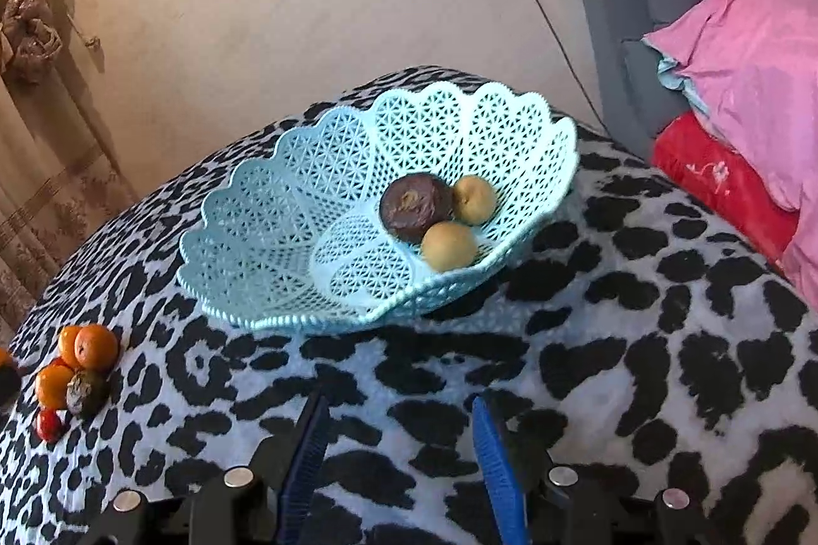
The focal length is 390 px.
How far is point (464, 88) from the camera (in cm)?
37.7
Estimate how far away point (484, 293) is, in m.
0.180
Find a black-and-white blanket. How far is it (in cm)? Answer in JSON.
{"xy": [592, 335], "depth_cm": 14.4}
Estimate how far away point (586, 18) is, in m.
0.919
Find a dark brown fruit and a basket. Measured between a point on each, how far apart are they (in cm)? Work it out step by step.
Dark brown fruit: pixel (415, 207), depth ≈ 19.6 cm
Basket: pixel (274, 189), depth ≈ 25.7 cm
Gap across the image ≈ 10.1 cm
Depth gap = 25.7 - 19.6 = 6.1 cm
Total distance = sqrt(gap across the image^2 + depth gap^2) = sqrt(10.1^2 + 6.1^2) = 11.8 cm
